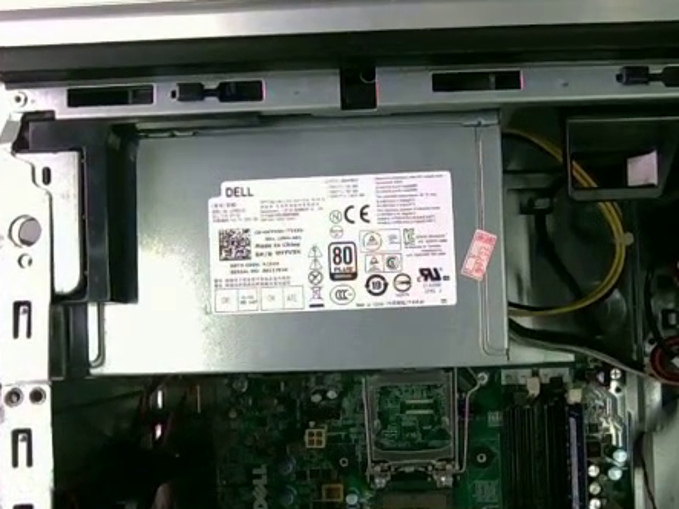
What's the grasp width for the power supply? No need to be exact. Tell me briefly. roughly 8 cm
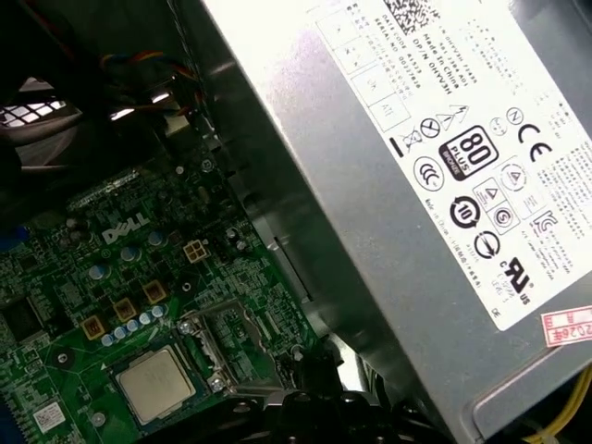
What's the grasp width for the cpu? No need to be exact. Tell me briefly. roughly 3 cm
